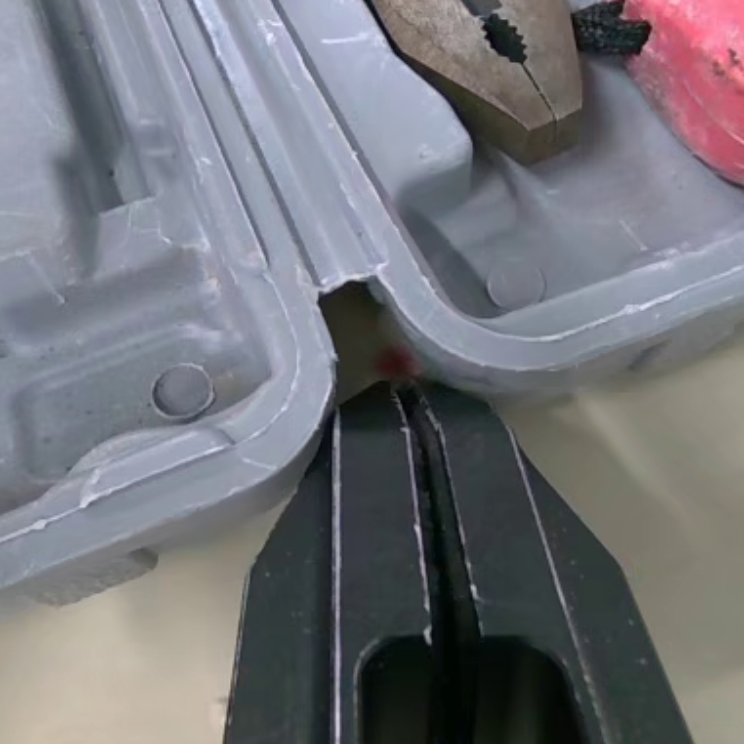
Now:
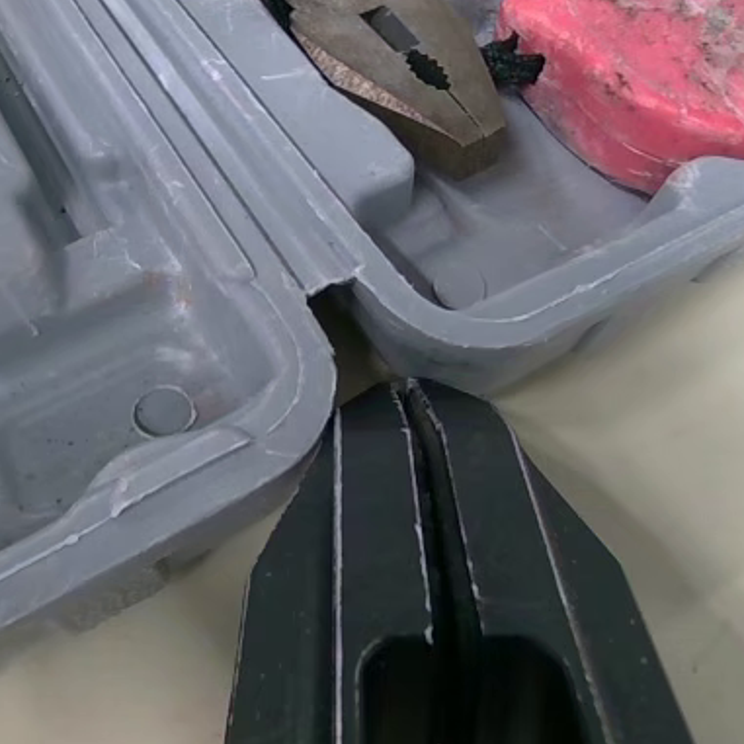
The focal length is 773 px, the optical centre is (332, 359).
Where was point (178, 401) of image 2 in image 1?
[198, 381]
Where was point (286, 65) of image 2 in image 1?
[350, 28]
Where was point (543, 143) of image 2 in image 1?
[643, 123]
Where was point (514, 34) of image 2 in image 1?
out of view
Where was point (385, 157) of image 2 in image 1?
[439, 138]
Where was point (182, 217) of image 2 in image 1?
[207, 195]
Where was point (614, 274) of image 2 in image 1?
[675, 294]
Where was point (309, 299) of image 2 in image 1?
[322, 297]
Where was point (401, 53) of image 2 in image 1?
[478, 18]
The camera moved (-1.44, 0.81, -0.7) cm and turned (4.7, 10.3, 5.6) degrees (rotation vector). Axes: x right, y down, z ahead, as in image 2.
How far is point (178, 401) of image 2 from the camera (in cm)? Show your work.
In image 1: (198, 381)
Lens distortion: small
Corrected for the turn = (198, 381) rotated by (-4.7, -10.3, -5.6) degrees = (54, 468)
Shift in x = 54 - 178 = -124 px
Pixels from centre = 54 - 332 = -278 px
Depth = (focal length × move right - pixels from centre × move ahead) / shift = (773 × (-1.44) - (-278) × (-0.7)) / (-124) = (-1113.12 - 194.6) / (-124) = -1307.72 / (-124) = 10.5 cm
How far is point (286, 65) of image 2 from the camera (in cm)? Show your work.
In image 1: (350, 28)
Lens distortion: small
Corrected for the turn = (350, 28) rotated by (-4.7, -10.3, -5.6) degrees = (183, 103)
Shift in x = 183 - 286 = -103 px
Pixels from centre = 183 - 332 = -149 px
Depth = (focal length × move right - pixels from centre × move ahead) / shift = (773 × (-1.44) - (-149) × (-0.7)) / (-103) = (-1113.12 - 104.3) / (-103) = -1217.42 / (-103) = 11.8 cm
